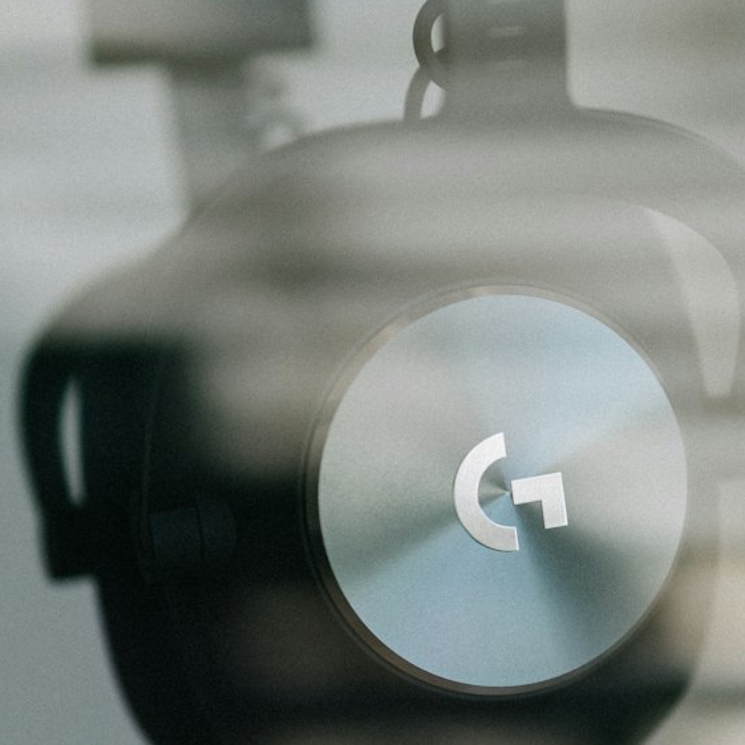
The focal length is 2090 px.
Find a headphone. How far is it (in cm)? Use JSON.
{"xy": [417, 327], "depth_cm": 27.4}
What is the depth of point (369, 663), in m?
0.273
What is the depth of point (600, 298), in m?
0.282
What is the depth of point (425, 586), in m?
0.268
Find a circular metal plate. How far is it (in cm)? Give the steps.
Position in the image: (498, 493)
Edges: (474, 688), (526, 294)
Size in the image = √((526 − 474)² + (688 − 294)²) = 397 px
True size ≈ 5.2 cm
Depth = focal length × true size / size in the image = 2090 × 5.2 / 397 = 27.4 cm
